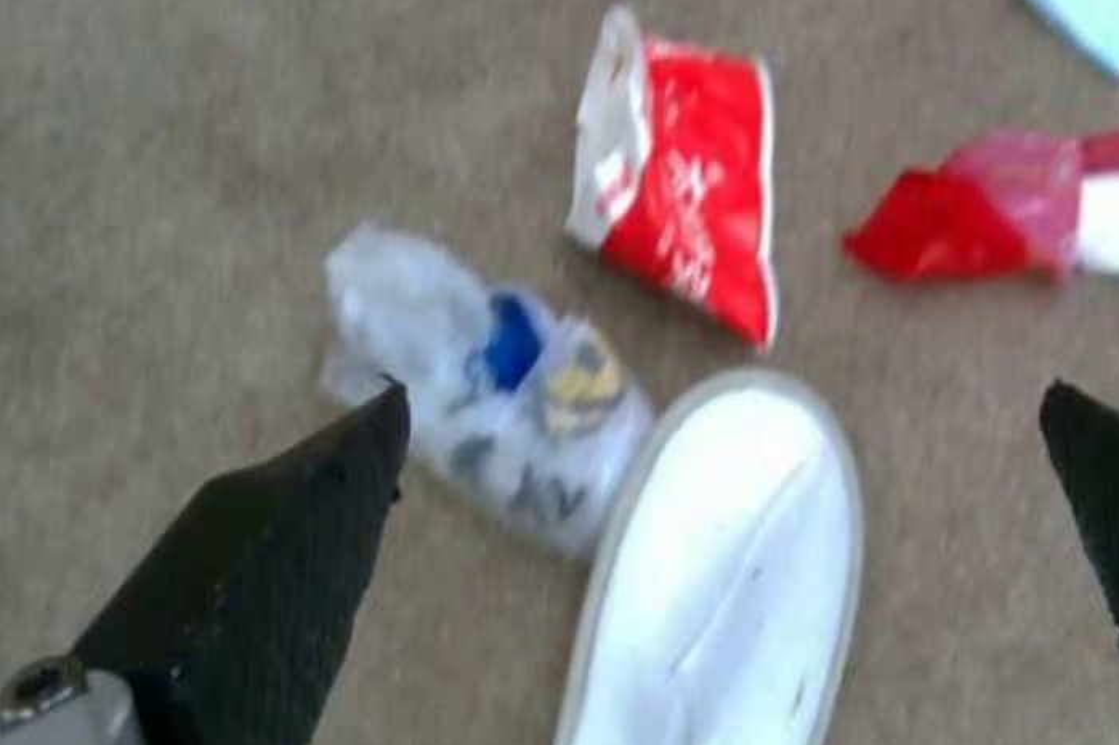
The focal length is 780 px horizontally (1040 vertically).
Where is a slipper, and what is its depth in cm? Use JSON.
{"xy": [722, 600], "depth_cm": 31.4}
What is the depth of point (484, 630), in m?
0.333
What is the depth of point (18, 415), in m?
0.349
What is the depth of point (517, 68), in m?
0.455
